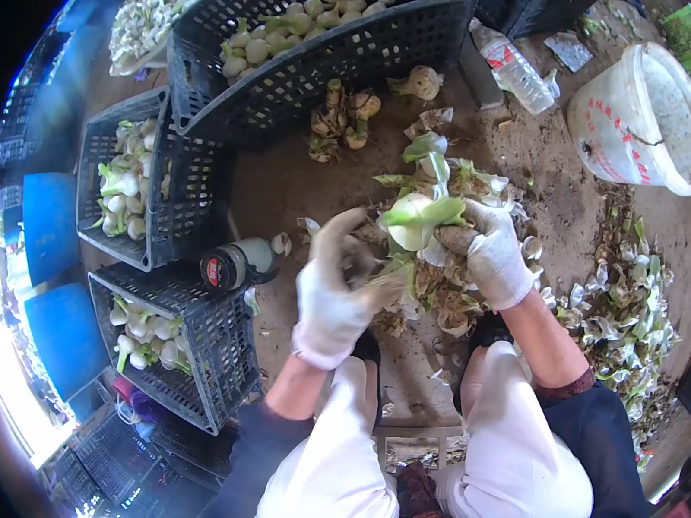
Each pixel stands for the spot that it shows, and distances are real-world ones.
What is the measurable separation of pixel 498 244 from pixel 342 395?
0.827 ft

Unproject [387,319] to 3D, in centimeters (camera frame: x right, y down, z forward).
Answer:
(8.0, 11.6, 50.0)

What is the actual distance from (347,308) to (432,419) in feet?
1.739

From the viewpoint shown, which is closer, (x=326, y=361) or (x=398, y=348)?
(x=326, y=361)

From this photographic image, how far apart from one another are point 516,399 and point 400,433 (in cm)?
44.5

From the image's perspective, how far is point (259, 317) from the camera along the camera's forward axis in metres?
0.597

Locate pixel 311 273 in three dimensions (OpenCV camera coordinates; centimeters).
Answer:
(-3.1, 1.3, 24.3)

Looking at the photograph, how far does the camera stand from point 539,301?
212mm

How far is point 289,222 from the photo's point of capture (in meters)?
0.524

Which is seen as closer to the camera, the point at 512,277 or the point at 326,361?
the point at 512,277

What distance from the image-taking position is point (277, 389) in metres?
0.279

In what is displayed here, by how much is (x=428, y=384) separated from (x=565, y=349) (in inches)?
14.98

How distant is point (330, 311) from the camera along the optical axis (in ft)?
0.761

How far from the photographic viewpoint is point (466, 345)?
489 mm

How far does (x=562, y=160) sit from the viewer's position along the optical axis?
1.213 ft

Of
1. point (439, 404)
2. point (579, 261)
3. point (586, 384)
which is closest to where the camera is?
point (586, 384)

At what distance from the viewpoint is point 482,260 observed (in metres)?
0.212

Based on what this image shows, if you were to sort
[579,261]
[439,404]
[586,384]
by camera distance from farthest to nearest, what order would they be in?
[439,404] > [579,261] > [586,384]

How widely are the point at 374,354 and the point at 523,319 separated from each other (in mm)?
353

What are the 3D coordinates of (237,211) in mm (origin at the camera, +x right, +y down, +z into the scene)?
(-239, -103, 546)

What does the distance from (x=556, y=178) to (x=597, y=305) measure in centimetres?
31.4

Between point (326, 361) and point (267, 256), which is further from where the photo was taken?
point (267, 256)

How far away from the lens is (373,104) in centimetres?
39.0
